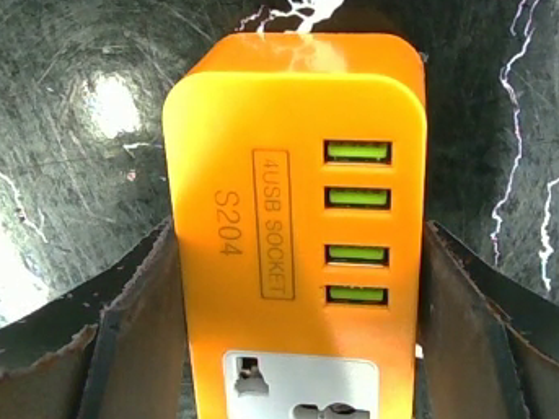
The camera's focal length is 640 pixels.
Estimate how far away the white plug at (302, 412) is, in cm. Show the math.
Real size ~ 3.3 cm
Edge pixels: (228, 408), (378, 418)
Size in pixels = sqrt((378 - 228)**2 + (418 - 408)**2) = 150 px
Distance from the camera = focal length * real size / size in pixels = 640 * 3.3 / 150 = 14.1 cm
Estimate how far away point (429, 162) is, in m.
0.151
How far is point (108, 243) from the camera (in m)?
0.165
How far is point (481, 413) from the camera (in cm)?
8.8
